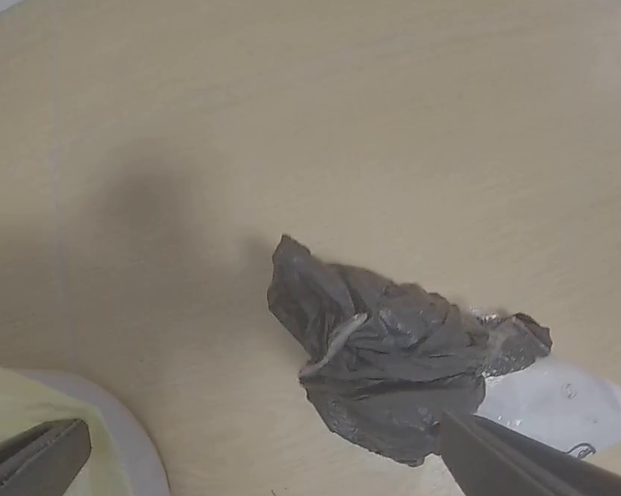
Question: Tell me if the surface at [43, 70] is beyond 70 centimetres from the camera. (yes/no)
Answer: no

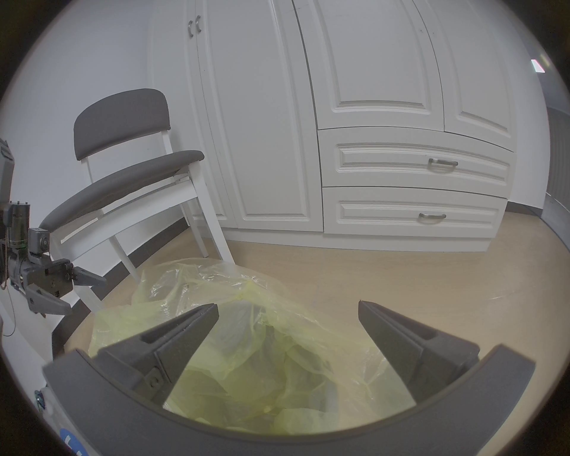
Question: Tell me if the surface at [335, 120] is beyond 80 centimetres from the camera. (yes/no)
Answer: no

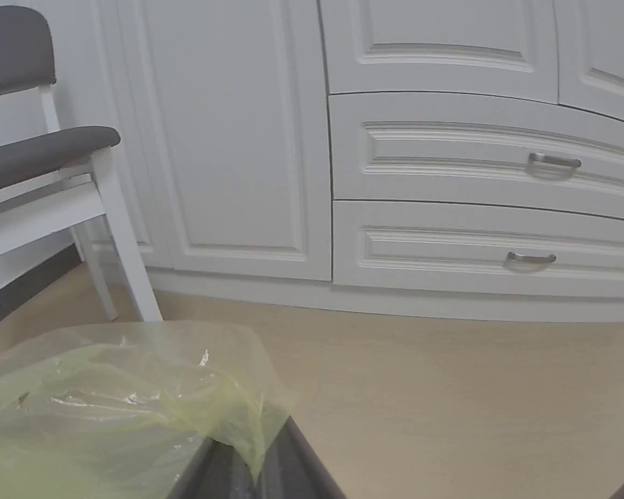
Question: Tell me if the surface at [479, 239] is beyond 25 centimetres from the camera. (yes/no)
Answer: yes

